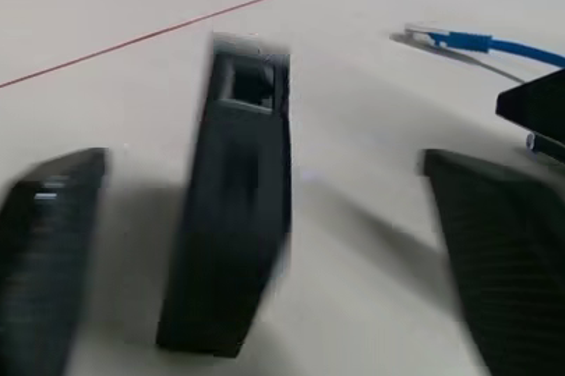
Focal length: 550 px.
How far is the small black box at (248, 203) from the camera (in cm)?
7.8
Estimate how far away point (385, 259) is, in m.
0.147
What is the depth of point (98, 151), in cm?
10.6
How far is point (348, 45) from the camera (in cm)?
26.6
